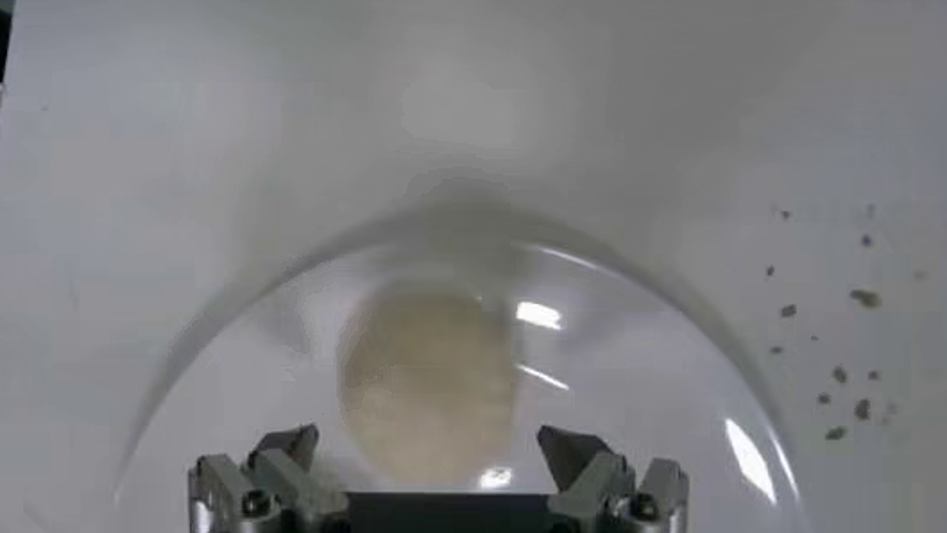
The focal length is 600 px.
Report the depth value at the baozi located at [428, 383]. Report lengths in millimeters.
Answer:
282 mm
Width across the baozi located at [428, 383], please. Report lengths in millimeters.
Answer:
85 mm
